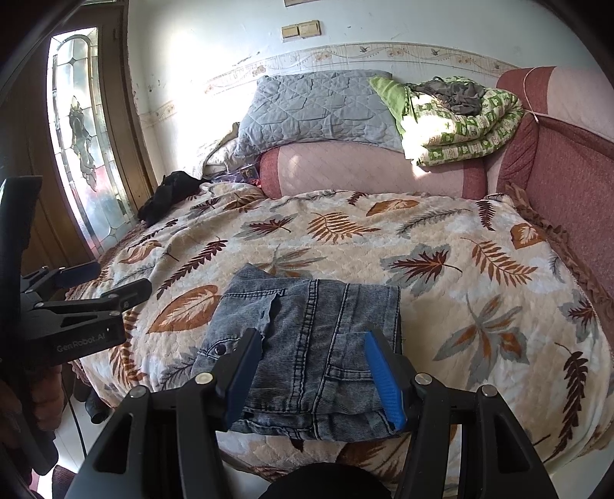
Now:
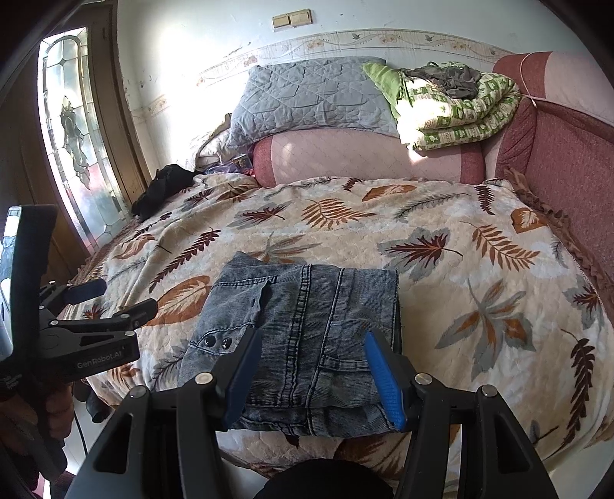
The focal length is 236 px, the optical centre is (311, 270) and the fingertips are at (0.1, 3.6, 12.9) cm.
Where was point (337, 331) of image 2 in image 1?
[342, 343]
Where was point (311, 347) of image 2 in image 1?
[318, 358]
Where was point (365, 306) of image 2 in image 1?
[369, 320]
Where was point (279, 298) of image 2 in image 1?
[288, 311]
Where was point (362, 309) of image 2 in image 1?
[366, 322]
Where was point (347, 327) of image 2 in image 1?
[352, 339]
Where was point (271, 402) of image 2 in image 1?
[280, 408]
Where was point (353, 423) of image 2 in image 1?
[356, 429]
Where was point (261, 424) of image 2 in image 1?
[269, 429]
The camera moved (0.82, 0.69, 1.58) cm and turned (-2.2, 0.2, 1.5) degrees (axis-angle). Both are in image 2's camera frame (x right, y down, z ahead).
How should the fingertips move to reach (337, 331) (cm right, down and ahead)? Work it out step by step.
In image 1: (342, 343)
Lens distortion: small
With the camera's turn undone = (342, 343) rotated by (2.2, -0.2, -1.5) degrees = (343, 332)
Shift in x = 343 - 337 = 6 px, too small to triangulate
Depth by eye ≈ 22.6 cm
Right of the camera ≈ 2.6 cm
Down from the camera ≈ 6.0 cm
Offset = (right, down, depth) - fingertips = (2.6, 6.0, 22.6) - (0.1, 3.6, 12.9) = (2.5, 2.4, 9.7) cm
Is that point where the fingertips would close? no
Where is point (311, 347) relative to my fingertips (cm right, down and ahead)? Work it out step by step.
In image 1: (318, 358)
Lens distortion: small
With the camera's turn undone = (318, 358) rotated by (2.2, -0.2, -1.5) degrees = (319, 348)
Shift in x = 319 - 311 = 8 px, too small to triangulate
Depth by eye ≈ 22.0 cm
Right of the camera ≈ 0.1 cm
Down from the camera ≈ 7.4 cm
Offset = (right, down, depth) - fingertips = (0.1, 7.4, 22.0) - (0.1, 3.6, 12.9) = (0.0, 3.8, 9.1) cm
Is that point where the fingertips would close? no
